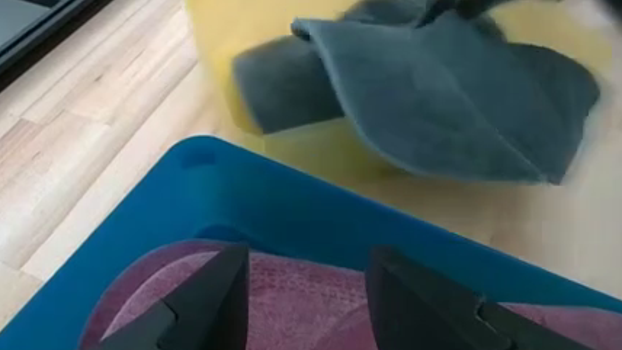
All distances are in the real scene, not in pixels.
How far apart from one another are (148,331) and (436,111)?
0.787 feet

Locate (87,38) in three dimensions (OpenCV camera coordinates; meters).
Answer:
(-0.215, -0.131, 0.436)

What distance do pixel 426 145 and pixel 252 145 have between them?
5.61 inches

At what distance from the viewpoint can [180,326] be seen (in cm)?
6.5

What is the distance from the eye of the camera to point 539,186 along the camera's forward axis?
1.141 feet

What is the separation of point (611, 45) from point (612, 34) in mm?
20

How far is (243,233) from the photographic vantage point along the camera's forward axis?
298 mm

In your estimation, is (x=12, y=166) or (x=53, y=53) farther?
(x=53, y=53)

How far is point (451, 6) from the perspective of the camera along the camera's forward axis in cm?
29.8

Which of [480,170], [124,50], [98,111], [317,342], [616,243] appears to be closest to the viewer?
[317,342]

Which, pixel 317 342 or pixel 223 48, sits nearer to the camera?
pixel 317 342

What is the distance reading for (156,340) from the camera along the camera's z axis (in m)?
0.061

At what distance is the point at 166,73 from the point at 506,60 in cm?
27.3

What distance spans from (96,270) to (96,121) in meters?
0.175

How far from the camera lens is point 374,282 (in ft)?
0.322

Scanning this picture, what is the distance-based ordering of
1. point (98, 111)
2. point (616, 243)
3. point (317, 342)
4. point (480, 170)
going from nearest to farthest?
point (317, 342), point (480, 170), point (616, 243), point (98, 111)

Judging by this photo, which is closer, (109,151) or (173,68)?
(109,151)

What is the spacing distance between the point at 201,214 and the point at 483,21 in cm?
21.0

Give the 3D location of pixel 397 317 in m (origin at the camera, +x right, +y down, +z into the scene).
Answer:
(0.015, 0.026, 0.086)

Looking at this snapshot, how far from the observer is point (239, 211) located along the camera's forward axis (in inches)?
11.47

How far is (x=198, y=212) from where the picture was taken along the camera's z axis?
29.1 cm

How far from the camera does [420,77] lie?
28.4 cm

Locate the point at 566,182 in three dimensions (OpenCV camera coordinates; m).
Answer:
(0.181, 0.006, 0.353)
